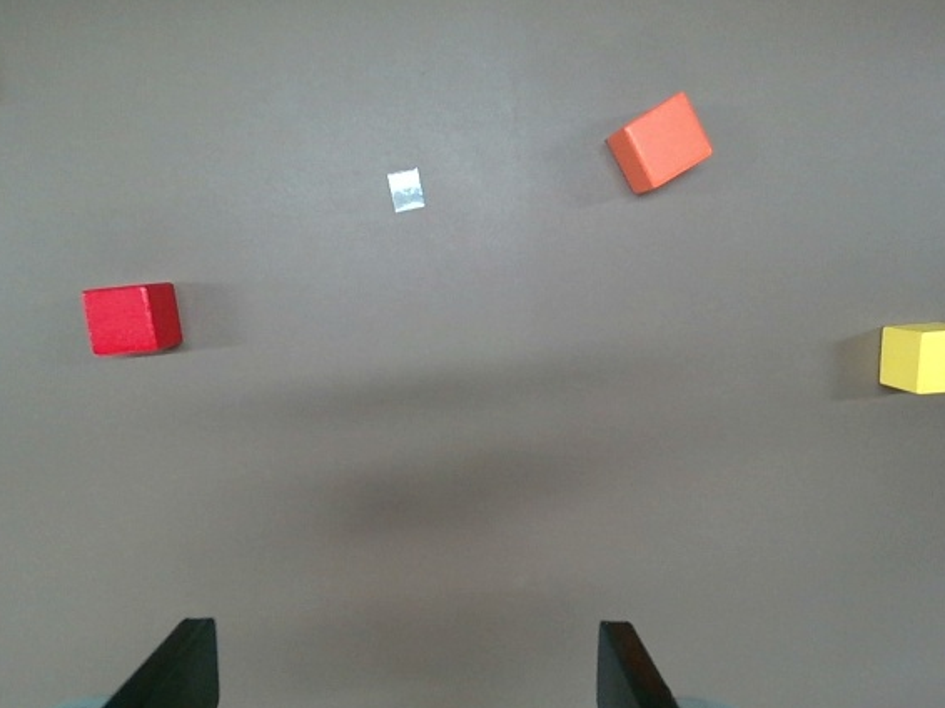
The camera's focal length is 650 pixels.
[request] What's the left-right separation from the fingertips to the red block at pixel (132, 318), in inches? Digits only. Positive means right.
[reply] -8.9
[request] How much more must the gripper move forward for its fingers to be level with the red block at pixel (132, 318), in inches? Digits only.
[reply] 12.7
